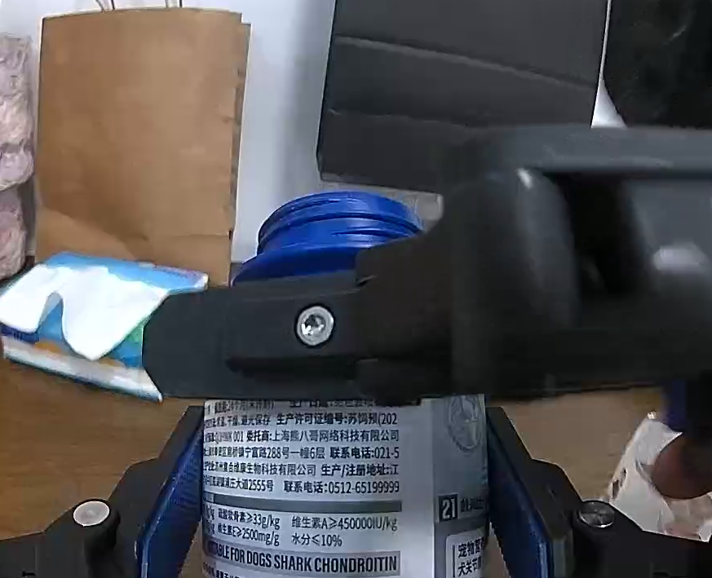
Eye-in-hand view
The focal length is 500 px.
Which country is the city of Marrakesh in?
Marrakesh is in Morocco.
What distance separates the blue jar at 347,516 from pixel 347,571? Report lengths in cm. Just the number.
1.0
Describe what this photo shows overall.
A black gripper is close to the camera, around an open blue jar with a label printed mostly in Chinese. Behind it on a wooden surface are a brown paper bag, a soft blue and white packet and a large black box-like object. A light-coloured wall is behind them.
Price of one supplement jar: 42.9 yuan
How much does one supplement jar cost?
42.9 yuan
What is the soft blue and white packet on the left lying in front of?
It is lying in front of a brown paper bag.
Please determine how far apart pixel 344,412 and pixel 63,477 are. Report lengths in cm. Just the number.
22.4
At what distance from the camera does pixel 348,105 appear? Report lengths in cm. Just the number.
38.9
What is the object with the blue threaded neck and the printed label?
A plastic jar
How much more distant from the viewpoint is pixel 174,285 than the blue jar at 347,516? Report lengths in cm. Just the number.
25.6
